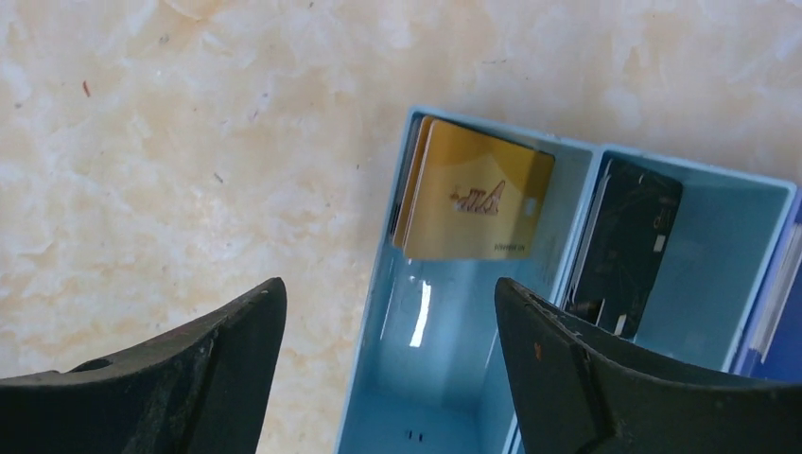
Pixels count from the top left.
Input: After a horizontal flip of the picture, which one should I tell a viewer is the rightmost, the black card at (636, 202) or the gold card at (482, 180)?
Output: the gold card
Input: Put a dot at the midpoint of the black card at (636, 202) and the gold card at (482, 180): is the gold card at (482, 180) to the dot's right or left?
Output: left
